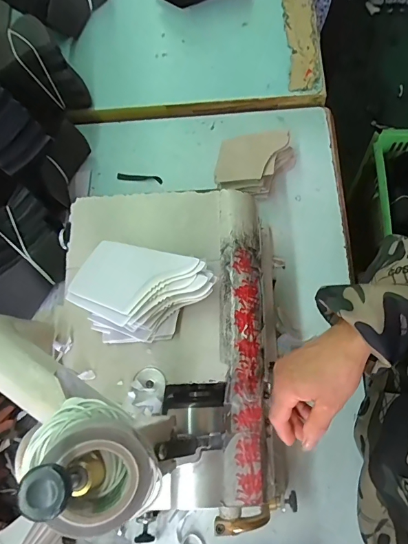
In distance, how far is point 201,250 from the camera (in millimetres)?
439

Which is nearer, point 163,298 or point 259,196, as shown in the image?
point 163,298

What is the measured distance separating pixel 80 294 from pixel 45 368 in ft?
0.34

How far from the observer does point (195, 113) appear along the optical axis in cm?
67.5

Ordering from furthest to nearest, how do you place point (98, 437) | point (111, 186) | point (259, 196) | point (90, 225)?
1. point (111, 186)
2. point (259, 196)
3. point (90, 225)
4. point (98, 437)

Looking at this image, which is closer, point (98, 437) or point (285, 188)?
point (98, 437)

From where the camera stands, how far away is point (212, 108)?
66.4 cm

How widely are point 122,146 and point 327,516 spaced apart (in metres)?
0.64

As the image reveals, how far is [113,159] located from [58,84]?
12.9cm

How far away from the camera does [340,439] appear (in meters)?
0.47

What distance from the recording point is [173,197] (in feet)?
1.53

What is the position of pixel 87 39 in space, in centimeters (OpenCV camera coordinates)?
(-20.0, -41.2, 75.6)

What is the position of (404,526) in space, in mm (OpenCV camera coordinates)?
(205, 262, 352)

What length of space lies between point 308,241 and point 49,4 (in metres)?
0.56

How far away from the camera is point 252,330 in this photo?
41.2 cm

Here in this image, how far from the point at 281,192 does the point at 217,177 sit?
4.07 inches

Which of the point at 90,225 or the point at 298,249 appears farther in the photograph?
the point at 298,249

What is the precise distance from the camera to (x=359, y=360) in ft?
1.06

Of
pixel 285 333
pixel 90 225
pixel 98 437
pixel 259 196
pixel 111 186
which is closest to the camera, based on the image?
pixel 98 437

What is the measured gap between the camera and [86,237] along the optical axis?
1.535 feet

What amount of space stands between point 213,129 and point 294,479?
0.55m

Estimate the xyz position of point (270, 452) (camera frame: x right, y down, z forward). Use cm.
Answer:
(7.0, 19.2, 38.7)

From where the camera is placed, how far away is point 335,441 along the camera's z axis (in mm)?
475
